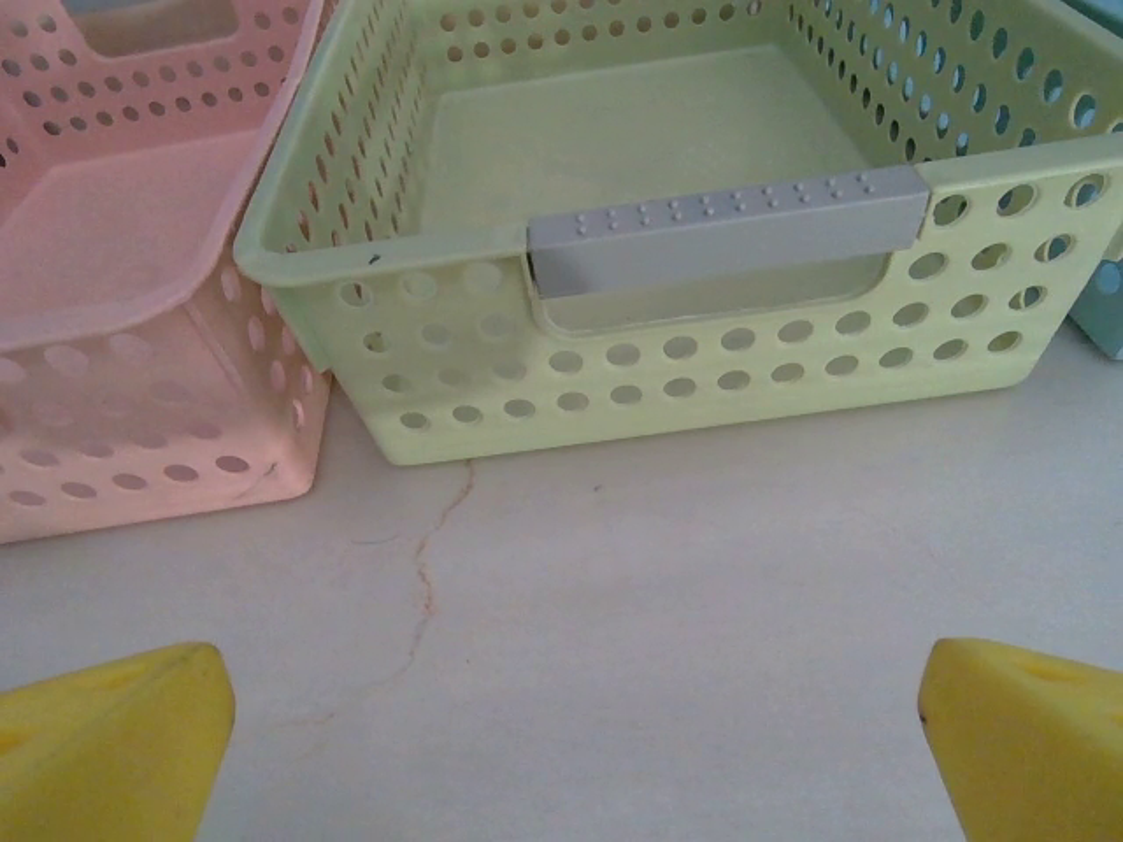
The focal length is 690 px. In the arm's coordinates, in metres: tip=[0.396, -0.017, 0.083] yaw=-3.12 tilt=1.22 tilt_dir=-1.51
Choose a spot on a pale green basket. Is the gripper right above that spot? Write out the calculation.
Pale green basket: pixel (450, 123)
Spot straight below the gripper: (607, 814)
Offset right in the picture ≈ -0.067 m
Offset up in the picture ≈ 0.324 m
Picture right, in the arm's axes = (cos(yaw), sin(yaw)) = (cos(-3.12), sin(-3.12)) = (-1.000, -0.022)
Picture up, in the arm's axes = (-sin(yaw), cos(yaw)) = (0.022, -1.000)
Move = offset right × picture right + offset up × picture up = -0.067 × (-1.000, -0.022) + 0.324 × (0.022, -1.000) = (0.074, -0.323) m
New position = tip + move = (0.396, -0.017) + (0.074, -0.323) = (0.470, -0.340) m
Length of the move = √(0.074² + (-0.323)²) = 0.331 m
Lined up (within 0.02 m)? 0.331 ≥ 0.02, so no
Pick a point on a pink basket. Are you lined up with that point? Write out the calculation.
Pink basket: pixel (162, 395)
Spot straight below the gripper: (607, 814)
Offset right in the picture ≈ -0.099 m
Offset up in the picture ≈ 0.078 m
Picture right, in the arm's axes = (cos(yaw), sin(yaw)) = (cos(-3.12), sin(-3.12)) = (-1.000, -0.022)
Picture up, in the arm's axes = (-sin(yaw), cos(yaw)) = (0.022, -1.000)
Move = offset right × picture right + offset up × picture up = -0.099 × (-1.000, -0.022) + 0.078 × (0.022, -1.000) = (0.101, -0.076) m
New position = tip + move = (0.396, -0.017) + (0.101, -0.076) = (0.497, -0.093) m
Length of the move = √(0.101² + (-0.076)²) = 0.126 m
Lined up (within 0.02 m)? 0.126 ≥ 0.02, so no
